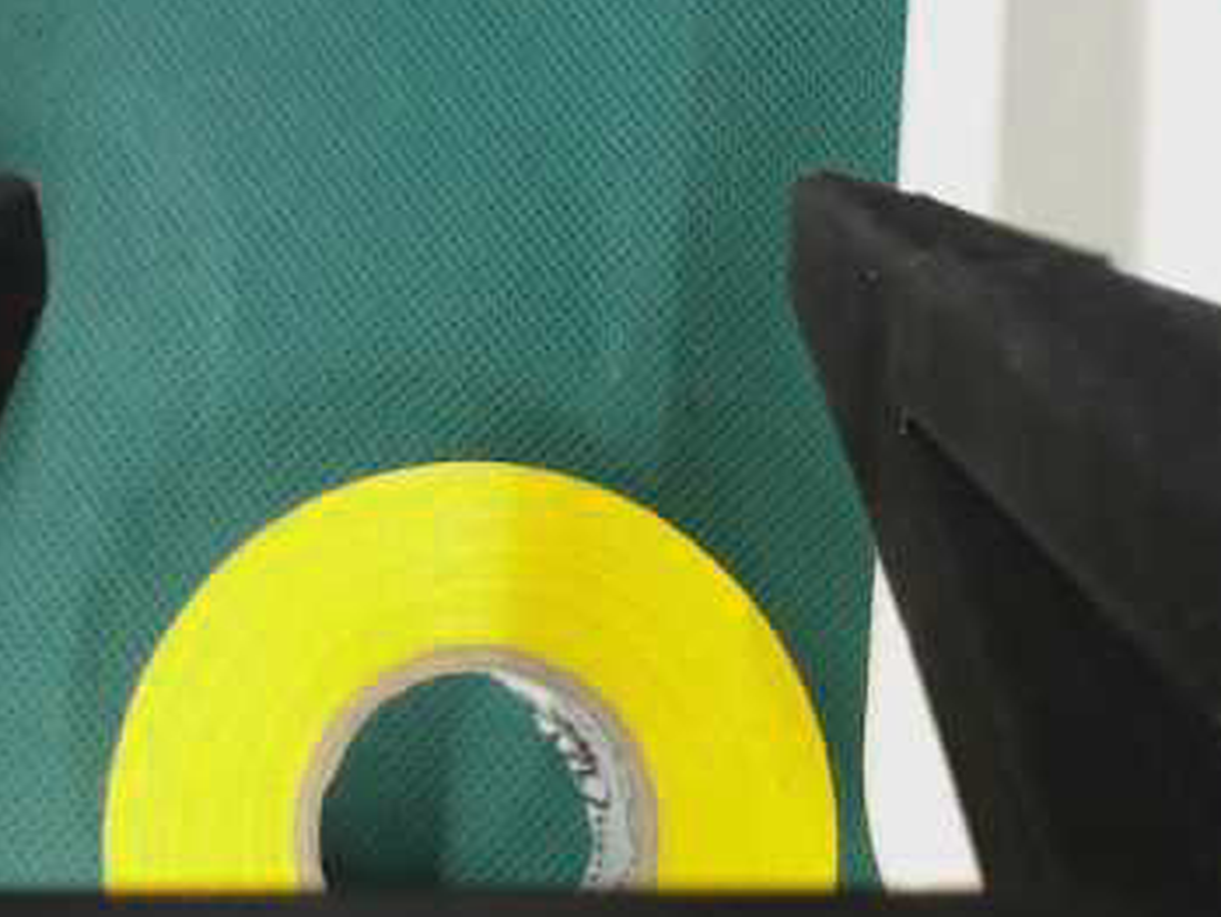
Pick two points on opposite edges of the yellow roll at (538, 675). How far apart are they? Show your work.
Actual size: about 6.6 cm
Opposite edges: (140, 678), (798, 674)
Apparent size = sqrt((798 - 140)^2 + (678 - 674)^2) = 658 px
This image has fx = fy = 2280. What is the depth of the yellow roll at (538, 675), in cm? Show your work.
Distance from the camera = focal length * actual size / apparent size = 2280 * 6.6 / 658 = 22.9 cm
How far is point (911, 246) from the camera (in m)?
0.130
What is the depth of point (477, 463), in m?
0.234
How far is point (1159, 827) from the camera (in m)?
0.116
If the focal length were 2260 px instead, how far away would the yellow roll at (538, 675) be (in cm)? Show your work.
Distance from the camera = focal length * actual size / apparent size = 2260 * 6.6 / 658 = 22.7 cm
